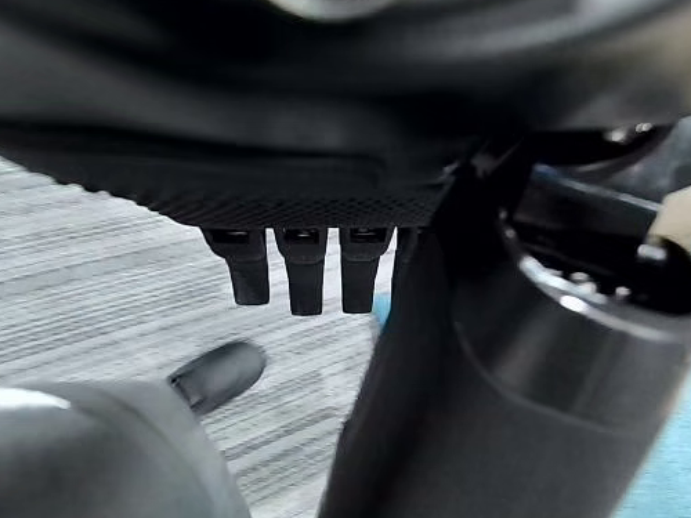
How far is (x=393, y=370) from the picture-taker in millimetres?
71

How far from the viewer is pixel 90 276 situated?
1.801 ft

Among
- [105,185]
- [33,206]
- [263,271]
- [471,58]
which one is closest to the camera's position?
[471,58]

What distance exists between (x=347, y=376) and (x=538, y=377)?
1.879 ft

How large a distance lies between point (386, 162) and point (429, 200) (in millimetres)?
13

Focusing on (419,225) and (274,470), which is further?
(274,470)

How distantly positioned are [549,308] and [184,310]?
0.57 meters

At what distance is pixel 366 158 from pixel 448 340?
0.03 meters

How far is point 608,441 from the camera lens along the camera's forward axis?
0.06 meters

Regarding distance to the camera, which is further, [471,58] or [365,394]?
[365,394]

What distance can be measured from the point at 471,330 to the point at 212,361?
54.1 centimetres

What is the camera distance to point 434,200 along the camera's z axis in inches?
2.85

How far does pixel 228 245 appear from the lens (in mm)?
128

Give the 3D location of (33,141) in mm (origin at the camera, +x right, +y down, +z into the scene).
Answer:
(-44, -17, 60)

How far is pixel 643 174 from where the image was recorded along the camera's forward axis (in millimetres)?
59

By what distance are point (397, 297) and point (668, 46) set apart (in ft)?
0.16

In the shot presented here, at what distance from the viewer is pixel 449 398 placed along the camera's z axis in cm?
6.1

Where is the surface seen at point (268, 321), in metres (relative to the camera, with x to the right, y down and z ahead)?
(-0.109, 0.088, 0.590)

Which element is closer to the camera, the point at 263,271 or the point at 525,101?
the point at 525,101

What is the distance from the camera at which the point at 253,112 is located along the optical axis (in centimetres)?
5.7

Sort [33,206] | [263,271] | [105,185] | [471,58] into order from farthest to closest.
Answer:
1. [33,206]
2. [263,271]
3. [105,185]
4. [471,58]

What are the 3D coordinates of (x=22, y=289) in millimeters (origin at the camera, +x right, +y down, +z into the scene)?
(-408, 39, 530)

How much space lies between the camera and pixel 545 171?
5.9cm
